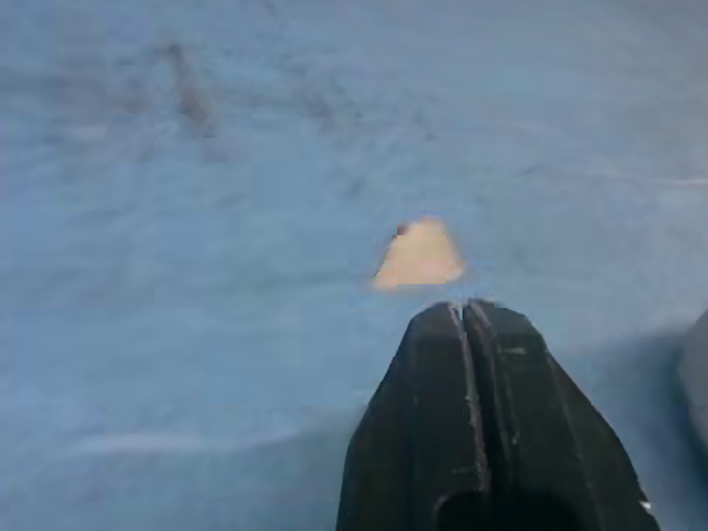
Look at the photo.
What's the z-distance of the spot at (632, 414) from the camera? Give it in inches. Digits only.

6

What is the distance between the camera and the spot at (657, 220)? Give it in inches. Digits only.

9

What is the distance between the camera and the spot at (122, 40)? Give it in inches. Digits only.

9

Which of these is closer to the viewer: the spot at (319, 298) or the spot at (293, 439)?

spot at (293, 439)

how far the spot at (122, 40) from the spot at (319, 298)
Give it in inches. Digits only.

5

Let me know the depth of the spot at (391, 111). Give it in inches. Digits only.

9

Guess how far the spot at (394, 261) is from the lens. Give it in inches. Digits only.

7

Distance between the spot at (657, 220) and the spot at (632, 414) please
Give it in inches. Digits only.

4

